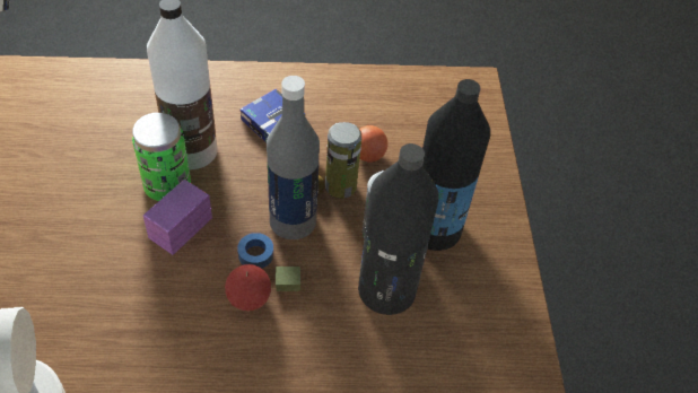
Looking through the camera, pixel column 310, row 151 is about 1.07 meters away.
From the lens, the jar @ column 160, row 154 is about 1.15 meters away.
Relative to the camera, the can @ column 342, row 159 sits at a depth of 1.19 meters.
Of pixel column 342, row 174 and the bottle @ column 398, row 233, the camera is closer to the bottle @ column 398, row 233.
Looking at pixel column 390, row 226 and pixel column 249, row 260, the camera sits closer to pixel column 390, row 226.
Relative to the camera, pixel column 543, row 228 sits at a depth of 2.12 meters.
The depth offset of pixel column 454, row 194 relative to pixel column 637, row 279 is -0.93 meters.
